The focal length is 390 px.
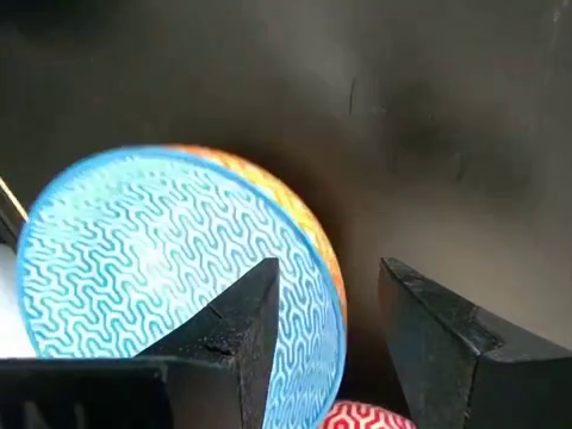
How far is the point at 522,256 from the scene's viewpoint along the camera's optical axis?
0.502 feet

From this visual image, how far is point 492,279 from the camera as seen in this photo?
0.521 feet

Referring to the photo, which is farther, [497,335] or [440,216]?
[440,216]

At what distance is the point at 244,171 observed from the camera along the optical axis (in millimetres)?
126

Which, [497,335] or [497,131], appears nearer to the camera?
[497,335]

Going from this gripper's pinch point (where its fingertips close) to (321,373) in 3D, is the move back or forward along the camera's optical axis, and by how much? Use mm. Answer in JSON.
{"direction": "forward", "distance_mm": 22}

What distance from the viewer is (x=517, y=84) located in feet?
0.452

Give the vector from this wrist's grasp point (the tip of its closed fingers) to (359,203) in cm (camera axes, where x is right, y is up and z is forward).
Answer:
(1.7, 2.3, 5.7)

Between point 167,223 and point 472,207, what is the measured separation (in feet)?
0.390

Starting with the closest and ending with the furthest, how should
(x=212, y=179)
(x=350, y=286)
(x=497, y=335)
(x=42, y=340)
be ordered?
1. (x=497, y=335)
2. (x=212, y=179)
3. (x=42, y=340)
4. (x=350, y=286)

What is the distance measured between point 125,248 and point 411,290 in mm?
108

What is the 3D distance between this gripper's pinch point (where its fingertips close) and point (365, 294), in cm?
7.3

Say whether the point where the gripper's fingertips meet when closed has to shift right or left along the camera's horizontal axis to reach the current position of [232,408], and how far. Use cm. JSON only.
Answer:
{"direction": "left", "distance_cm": 2.2}

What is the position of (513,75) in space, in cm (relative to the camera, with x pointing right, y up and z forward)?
(8.3, 5.1, 13.7)

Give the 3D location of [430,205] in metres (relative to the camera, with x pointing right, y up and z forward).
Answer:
(0.060, 0.004, 0.158)

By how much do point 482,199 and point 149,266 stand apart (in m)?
0.133

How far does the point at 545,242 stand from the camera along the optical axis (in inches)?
5.87

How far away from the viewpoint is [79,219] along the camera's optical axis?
0.135m

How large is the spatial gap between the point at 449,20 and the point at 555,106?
5.0 centimetres

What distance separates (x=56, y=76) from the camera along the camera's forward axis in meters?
0.191

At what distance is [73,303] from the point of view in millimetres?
146

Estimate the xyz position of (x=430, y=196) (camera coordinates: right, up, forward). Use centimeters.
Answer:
(5.9, 0.8, 15.7)

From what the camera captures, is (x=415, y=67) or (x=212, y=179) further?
(x=415, y=67)

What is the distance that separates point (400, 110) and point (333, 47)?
3.7 cm

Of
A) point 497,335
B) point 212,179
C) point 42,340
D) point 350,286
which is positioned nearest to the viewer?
point 497,335

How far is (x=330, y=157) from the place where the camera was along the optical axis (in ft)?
0.538

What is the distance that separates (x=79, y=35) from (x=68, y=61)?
14 millimetres
